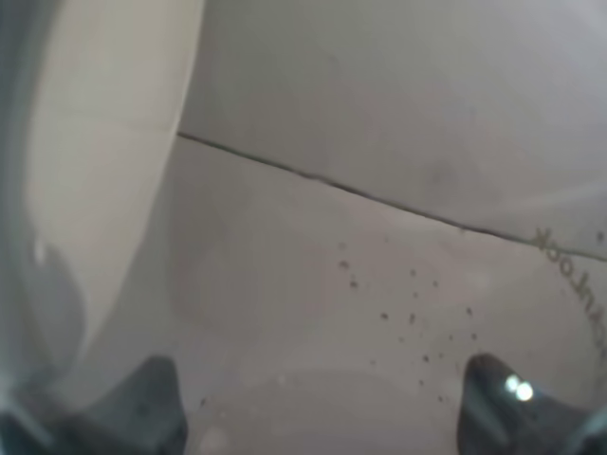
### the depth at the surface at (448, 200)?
27.4 centimeters.

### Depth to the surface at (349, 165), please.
26.7 centimeters.

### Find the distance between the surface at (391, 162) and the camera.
26.9 centimeters.

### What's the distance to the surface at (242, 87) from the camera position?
25.8 centimeters.

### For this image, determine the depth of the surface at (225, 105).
25.7 centimeters.

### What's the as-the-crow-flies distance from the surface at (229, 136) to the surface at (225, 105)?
1.4 centimeters.

